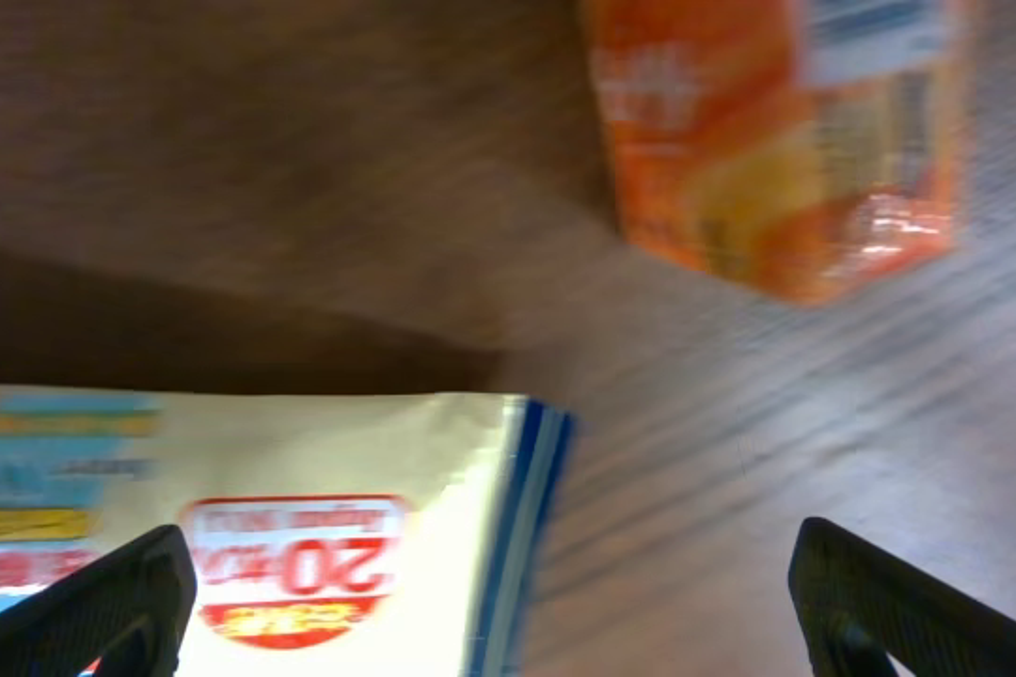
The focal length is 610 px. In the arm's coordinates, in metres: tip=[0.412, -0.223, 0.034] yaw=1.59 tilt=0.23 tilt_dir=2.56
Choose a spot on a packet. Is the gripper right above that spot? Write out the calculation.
Packet: at (358, 504)
Where the gripper would land: (472, 469)
Error right in the image ≈ -0.022 m
Error up in the image ≈ -0.003 m
Image right, in the arm's axes = (cos(yaw), sin(yaw)) = (cos(1.59), sin(1.59)) = (-0.019, 1.000)
Image up, in the arm's axes = (-sin(yaw), cos(yaw)) = (-1.000, -0.019)
Move = error right · image right + error up · image up = -0.022 · (-0.019, 1.000) + (-0.003) · (-1.000, -0.019) = (0.003, -0.022) m
New position = tip + move = (0.412, -0.223) + (0.003, -0.022) = (0.415, -0.245) m
Distance to move = √(0.003² + (-0.022)²) = 0.022 m
Lined up (within 0.02 m)? 0.022 ≥ 0.02, so no
